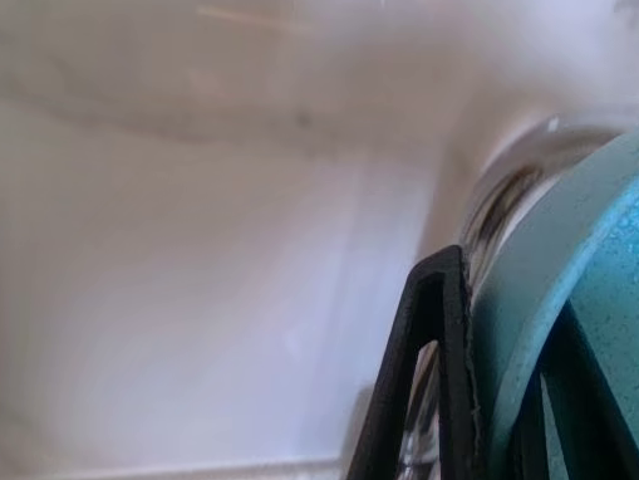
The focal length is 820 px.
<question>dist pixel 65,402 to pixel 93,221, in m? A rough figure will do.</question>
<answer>Straight line: 0.11 m.</answer>
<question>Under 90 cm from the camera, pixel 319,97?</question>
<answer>yes</answer>
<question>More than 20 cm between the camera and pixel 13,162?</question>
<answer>yes</answer>
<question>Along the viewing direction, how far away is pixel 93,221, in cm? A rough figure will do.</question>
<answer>Roughly 41 cm.</answer>
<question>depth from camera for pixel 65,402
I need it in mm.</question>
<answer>About 454 mm from the camera.</answer>
